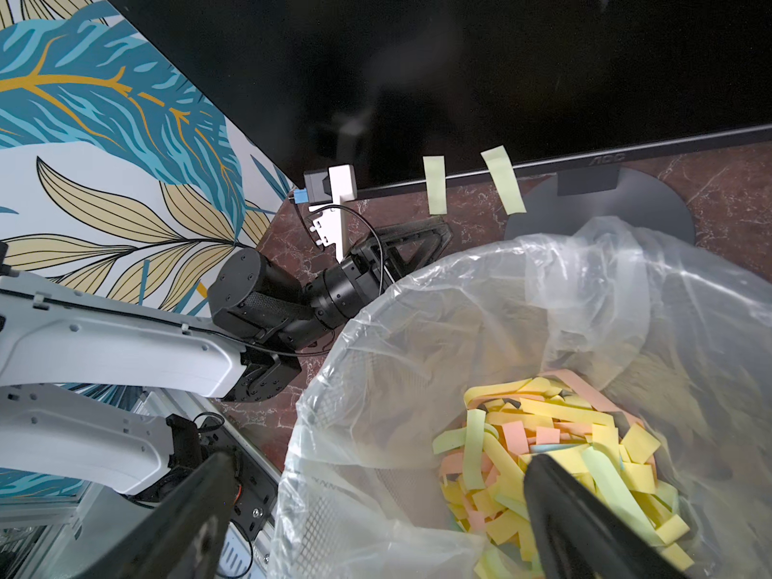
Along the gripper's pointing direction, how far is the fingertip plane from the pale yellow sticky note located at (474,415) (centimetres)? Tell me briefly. Roughly 16.8 cm ahead of the tips.
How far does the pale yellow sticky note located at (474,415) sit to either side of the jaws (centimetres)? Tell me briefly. 9.2 cm to the right.
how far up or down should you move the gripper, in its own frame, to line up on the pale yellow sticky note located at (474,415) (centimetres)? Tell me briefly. Shift 15.9 cm down.
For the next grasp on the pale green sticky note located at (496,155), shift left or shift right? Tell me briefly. I'm going with right.
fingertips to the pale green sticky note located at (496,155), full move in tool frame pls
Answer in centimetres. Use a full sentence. Shift 10.1 cm to the right, 5.5 cm up and 23.9 cm forward.
